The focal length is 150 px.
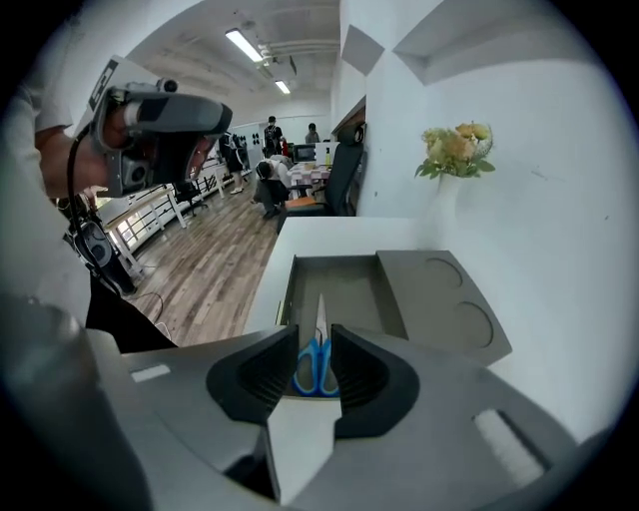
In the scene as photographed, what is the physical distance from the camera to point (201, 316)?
992 mm

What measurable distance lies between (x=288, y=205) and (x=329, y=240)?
1.049 meters

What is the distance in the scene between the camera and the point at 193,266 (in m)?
1.444

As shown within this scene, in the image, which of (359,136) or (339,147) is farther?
(339,147)

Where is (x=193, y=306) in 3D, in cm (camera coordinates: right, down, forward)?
(-110.3, 49.4, 105.7)

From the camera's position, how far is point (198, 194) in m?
2.690

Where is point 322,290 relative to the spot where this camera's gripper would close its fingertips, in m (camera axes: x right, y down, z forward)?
(0.017, 0.025, 0.180)

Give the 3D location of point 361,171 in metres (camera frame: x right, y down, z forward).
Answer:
(0.330, -0.602, 1.027)

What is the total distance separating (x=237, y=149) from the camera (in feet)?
10.144

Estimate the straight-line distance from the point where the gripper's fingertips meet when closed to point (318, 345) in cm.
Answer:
14.2

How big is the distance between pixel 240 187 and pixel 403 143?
4255mm

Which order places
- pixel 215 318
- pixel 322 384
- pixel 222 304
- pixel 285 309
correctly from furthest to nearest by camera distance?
pixel 222 304, pixel 215 318, pixel 285 309, pixel 322 384

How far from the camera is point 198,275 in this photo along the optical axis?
52.87 inches

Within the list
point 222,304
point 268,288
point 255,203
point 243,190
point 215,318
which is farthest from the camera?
point 243,190

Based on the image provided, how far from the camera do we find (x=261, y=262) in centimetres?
150.6

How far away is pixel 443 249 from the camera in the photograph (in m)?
0.316

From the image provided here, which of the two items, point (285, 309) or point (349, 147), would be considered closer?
point (285, 309)

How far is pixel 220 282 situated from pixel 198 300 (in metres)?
0.265

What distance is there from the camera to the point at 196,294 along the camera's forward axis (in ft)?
3.802

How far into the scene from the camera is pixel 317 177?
53.76 inches

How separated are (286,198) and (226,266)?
149.1 cm

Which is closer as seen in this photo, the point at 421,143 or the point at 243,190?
the point at 421,143

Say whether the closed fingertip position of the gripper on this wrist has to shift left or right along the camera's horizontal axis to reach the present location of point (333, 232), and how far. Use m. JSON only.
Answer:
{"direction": "right", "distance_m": 0.056}

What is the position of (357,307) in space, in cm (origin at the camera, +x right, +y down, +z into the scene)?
(7.1, 10.1, 25.2)

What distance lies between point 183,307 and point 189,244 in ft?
3.977

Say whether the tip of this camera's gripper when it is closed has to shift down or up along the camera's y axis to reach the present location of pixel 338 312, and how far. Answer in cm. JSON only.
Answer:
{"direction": "down", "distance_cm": 5.5}

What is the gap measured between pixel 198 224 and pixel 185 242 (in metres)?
0.595
